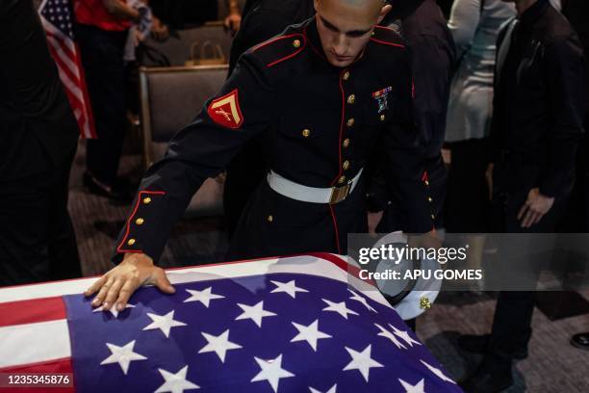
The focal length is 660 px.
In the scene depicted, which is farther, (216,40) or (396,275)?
(216,40)

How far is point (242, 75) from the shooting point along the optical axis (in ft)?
4.91

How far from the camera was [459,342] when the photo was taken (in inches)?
109

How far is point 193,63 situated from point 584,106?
2.29m

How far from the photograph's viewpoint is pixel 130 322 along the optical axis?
1.25m

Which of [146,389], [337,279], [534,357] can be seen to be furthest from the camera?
[534,357]

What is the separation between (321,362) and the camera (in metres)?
1.21

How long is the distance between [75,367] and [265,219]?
72 centimetres

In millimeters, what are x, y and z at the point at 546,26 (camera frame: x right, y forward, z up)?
(828, 2156, 559)

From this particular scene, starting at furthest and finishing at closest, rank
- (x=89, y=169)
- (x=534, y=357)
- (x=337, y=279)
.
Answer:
(x=89, y=169)
(x=534, y=357)
(x=337, y=279)

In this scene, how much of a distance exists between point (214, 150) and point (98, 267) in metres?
1.99

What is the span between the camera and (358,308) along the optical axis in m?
1.38

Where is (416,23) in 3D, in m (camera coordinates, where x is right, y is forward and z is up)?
(0.37, 2.01, 0.53)

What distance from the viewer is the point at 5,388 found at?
3.68ft

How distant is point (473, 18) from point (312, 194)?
1552mm

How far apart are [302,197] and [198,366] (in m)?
0.63

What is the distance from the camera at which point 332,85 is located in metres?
1.55

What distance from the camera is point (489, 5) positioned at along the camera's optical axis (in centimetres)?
286

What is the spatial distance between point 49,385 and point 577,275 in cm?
281

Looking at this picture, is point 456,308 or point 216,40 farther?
point 216,40

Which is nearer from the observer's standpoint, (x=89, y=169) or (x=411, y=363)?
(x=411, y=363)

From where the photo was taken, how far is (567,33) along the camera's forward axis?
2137 mm

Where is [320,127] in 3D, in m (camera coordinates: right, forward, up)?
(0.06, 1.58, 0.17)
